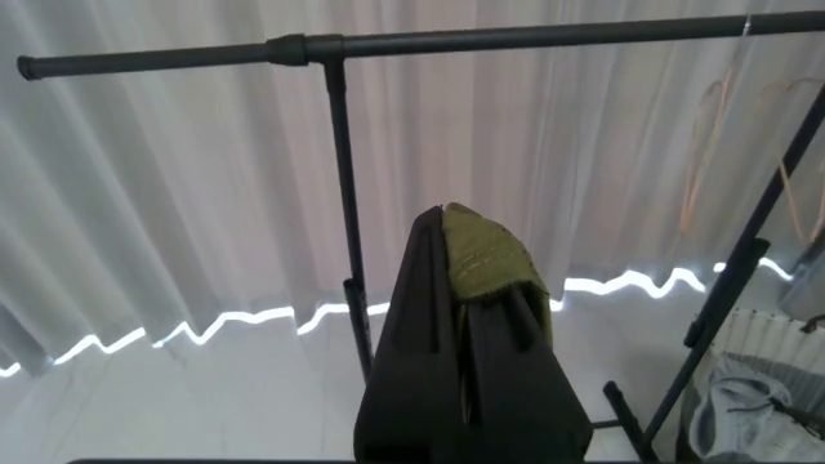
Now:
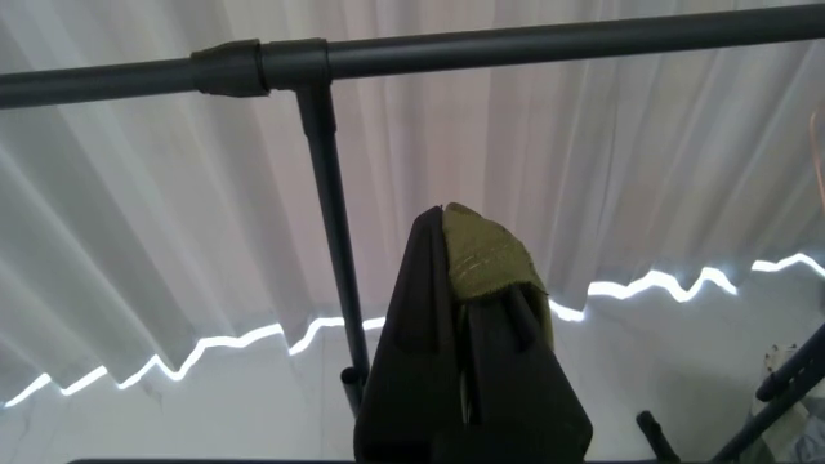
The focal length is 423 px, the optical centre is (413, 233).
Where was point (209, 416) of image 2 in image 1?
[227, 377]
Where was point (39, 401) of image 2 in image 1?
[81, 357]
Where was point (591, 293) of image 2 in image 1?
[569, 288]
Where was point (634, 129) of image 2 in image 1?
[597, 136]
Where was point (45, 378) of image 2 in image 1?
[91, 339]
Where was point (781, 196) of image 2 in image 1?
[736, 202]
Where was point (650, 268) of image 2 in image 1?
[626, 268]
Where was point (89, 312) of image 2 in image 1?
[132, 280]
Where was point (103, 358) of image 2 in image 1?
[143, 320]
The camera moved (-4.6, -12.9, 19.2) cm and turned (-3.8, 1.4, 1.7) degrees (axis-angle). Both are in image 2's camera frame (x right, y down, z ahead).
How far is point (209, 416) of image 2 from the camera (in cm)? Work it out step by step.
Same point in image 1: (227, 377)
Lens distortion: small
Corrected for the turn = (227, 377) rotated by (3.8, -1.4, -1.7) degrees = (222, 353)
Shift in y = 353 - 416 = -63 px
Pixels from centre = 353 - 233 = 120 px
Depth = (focal length * move down - pixels from centre * move ahead) / shift = (423 * (-12.9) - 120 * 19.2) / (-63) = (-5456.7 - 2304) / (-63) = -7760.7 / (-63) = 123.2 cm
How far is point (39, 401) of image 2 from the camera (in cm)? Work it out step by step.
Same point in image 1: (81, 357)
Lens distortion: too large to triangulate
Estimated depth ≈ 125.1 cm
